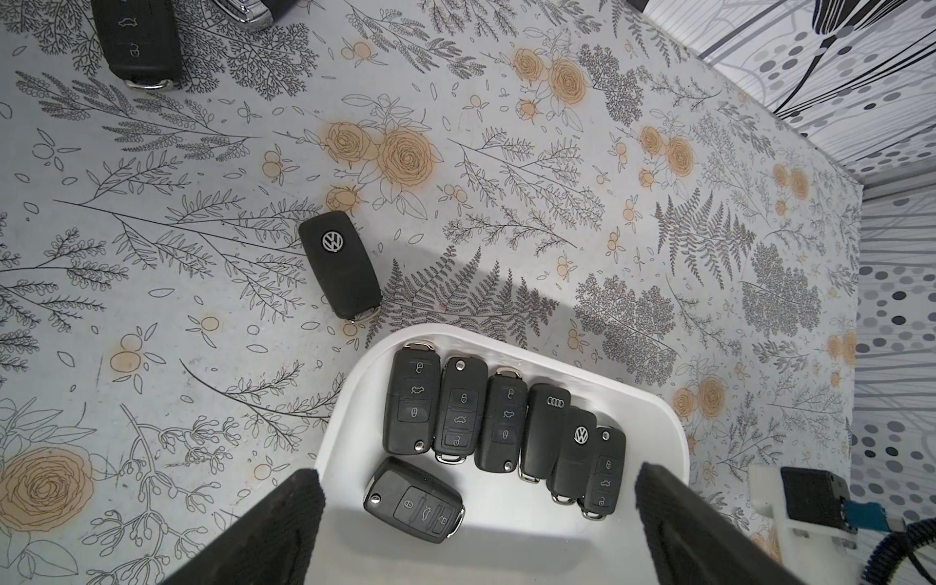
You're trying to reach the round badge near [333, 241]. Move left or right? Left.
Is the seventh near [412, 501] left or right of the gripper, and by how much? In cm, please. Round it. Left by 4 cm.
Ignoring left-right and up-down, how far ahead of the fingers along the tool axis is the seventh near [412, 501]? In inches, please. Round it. 3 in.
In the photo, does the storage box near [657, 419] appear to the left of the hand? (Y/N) N.
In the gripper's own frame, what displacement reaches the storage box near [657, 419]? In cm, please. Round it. Right by 13 cm, down by 10 cm, forward by 11 cm.
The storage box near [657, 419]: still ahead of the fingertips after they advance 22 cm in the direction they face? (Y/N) N.
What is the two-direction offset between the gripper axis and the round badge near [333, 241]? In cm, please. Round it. Left by 9 cm, up by 2 cm.
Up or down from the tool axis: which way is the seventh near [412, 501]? Down.
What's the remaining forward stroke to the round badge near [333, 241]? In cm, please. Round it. 14 cm.
